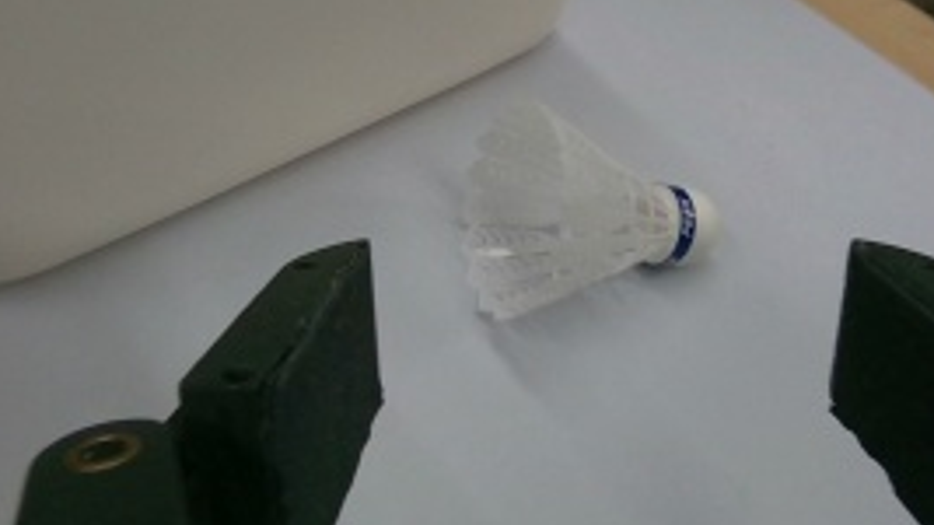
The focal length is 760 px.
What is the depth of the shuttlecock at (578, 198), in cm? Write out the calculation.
Actual size ≈ 5.5 cm
Endpoints: (552, 109), (603, 280)
Size in the image = √((603 − 552)² + (280 − 109)²) = 178 px
Distance = focal length × actual size / size in the image = 760 × 5.5 / 178 = 23.5 cm
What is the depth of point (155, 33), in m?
0.180
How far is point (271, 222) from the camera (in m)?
0.244
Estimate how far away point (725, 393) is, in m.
0.231
